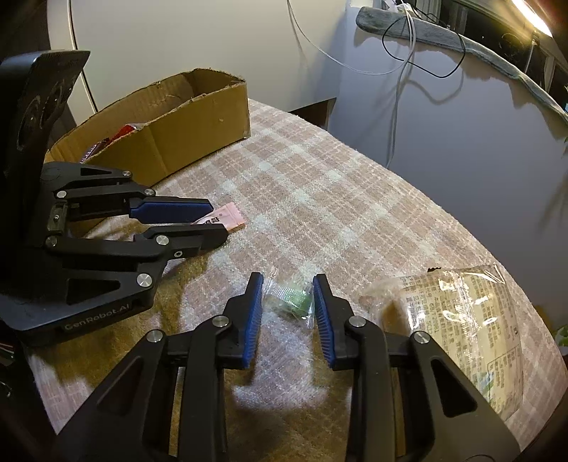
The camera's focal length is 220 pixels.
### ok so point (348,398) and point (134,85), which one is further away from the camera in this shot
Point (134,85).

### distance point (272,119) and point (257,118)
1.8 cm.

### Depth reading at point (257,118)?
24.4 cm.

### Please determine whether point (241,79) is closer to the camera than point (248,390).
No.

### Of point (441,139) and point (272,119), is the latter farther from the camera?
No.

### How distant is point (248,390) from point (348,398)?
5.4 cm.

